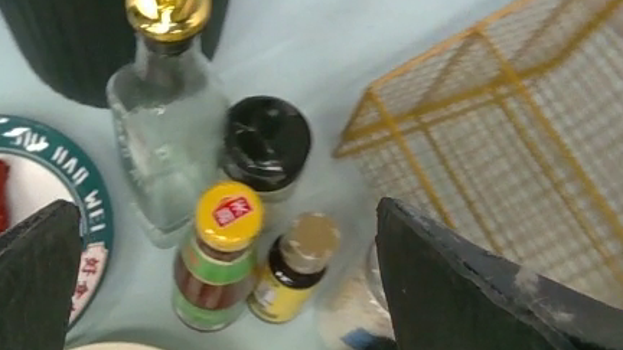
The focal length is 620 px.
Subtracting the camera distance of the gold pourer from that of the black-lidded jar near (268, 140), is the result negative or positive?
positive

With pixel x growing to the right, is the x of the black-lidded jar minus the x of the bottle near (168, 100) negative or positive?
positive

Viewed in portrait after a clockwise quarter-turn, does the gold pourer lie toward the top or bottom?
top

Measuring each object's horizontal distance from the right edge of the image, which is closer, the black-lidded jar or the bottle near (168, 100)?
the black-lidded jar

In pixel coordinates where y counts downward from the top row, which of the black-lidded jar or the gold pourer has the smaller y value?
the gold pourer

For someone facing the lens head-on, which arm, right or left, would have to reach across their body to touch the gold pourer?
left

